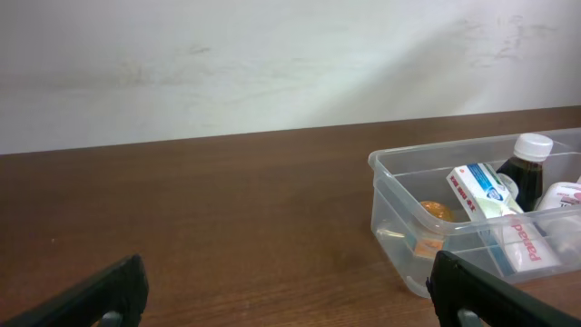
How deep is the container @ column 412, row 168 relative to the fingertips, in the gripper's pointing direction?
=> around 229 mm
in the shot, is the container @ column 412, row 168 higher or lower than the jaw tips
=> higher
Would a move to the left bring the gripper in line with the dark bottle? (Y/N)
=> N
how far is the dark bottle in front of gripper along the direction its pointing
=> around 219 mm
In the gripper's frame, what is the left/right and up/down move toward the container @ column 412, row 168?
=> right by 139 mm, down by 80 mm
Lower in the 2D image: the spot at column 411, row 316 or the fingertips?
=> the spot at column 411, row 316
